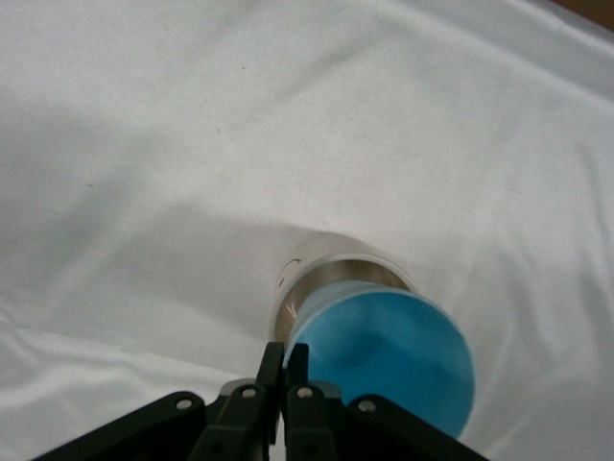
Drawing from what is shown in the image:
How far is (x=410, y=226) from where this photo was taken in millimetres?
295

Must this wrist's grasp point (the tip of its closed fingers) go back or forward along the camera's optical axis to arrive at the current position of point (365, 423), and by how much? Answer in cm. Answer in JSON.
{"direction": "back", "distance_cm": 6.1}

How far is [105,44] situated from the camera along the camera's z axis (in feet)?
0.841

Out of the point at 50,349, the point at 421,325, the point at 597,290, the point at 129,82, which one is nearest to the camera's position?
the point at 421,325

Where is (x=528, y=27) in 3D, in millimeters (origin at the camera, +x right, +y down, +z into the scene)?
(163, -155, 276)

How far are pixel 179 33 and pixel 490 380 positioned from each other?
0.374m

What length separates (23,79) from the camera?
0.256m

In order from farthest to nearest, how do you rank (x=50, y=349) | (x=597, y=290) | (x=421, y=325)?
(x=597, y=290) > (x=50, y=349) > (x=421, y=325)

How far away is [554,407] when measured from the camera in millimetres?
335

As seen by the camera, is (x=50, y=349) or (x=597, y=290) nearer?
(x=50, y=349)

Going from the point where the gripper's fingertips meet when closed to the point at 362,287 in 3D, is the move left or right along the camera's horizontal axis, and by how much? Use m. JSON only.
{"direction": "right", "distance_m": 0.035}

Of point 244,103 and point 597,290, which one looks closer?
point 244,103

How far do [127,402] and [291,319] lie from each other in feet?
0.592

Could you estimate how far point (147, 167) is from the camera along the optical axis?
0.891 feet

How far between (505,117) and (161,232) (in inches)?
10.96

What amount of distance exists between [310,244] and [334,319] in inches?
3.09

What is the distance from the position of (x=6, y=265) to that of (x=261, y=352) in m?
0.202

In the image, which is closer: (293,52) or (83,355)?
(293,52)

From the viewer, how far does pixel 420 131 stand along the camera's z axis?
0.929 ft

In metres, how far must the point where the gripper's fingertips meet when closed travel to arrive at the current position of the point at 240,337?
0.142

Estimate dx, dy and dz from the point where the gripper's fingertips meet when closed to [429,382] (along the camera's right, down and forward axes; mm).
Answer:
(69, 10, 17)

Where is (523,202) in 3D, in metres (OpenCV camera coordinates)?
(0.173, -0.026, 0.300)

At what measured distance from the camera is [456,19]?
0.271m

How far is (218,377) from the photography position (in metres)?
0.301

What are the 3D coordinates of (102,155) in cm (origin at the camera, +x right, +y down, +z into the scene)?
(-15.1, -5.8, 26.8)

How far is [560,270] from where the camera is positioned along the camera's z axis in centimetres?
31.3

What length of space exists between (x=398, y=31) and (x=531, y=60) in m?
0.106
